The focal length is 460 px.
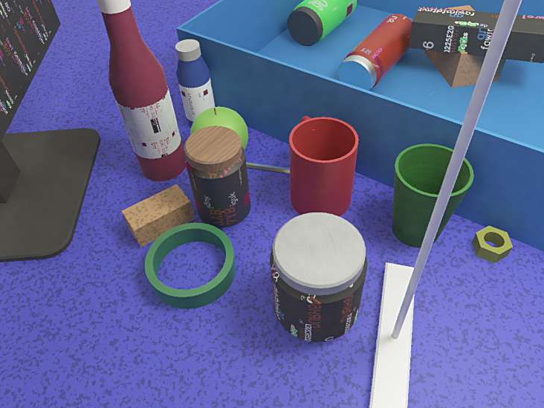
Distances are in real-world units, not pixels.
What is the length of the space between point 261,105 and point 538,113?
382 millimetres

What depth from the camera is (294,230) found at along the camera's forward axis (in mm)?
396

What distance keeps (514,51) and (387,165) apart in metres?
0.25

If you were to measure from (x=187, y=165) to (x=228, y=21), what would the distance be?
30.6cm

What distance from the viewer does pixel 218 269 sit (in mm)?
491

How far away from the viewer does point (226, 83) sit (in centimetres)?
61.1

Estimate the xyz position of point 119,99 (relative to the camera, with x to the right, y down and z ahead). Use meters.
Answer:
(-0.166, -0.113, 0.494)

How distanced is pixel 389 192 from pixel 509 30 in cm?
36.5

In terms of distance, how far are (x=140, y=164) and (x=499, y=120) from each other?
48.3 centimetres

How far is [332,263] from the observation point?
37.2 cm

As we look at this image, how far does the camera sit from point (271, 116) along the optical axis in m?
0.60

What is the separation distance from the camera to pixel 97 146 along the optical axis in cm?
62.3

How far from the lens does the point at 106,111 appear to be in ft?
2.25

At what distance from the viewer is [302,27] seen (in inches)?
29.36

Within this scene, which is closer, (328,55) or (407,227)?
(407,227)

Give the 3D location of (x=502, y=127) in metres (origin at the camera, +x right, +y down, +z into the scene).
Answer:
(0.310, -0.103, 0.615)

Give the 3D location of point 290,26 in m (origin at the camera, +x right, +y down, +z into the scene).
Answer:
(0.031, -0.295, 0.757)

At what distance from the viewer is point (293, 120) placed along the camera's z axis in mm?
580

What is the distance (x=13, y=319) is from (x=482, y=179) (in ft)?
1.64
